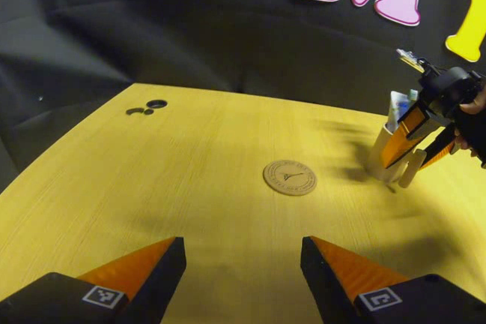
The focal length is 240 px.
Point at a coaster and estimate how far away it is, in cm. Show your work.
Location: (290, 177)
Opposite edges: (263, 173), (316, 182)
Size in pixels = √((316 - 263)² + (182 - 173)²) = 54 px
Actual size ≈ 8.7 cm
Distance = focal length · actual size / size in pixels = 240 · 8.7 / 54 = 38.7 cm
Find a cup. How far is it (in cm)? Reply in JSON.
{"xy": [374, 157], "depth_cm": 39.6}
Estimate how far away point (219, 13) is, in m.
0.504
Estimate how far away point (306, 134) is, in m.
0.502
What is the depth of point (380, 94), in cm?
64.1
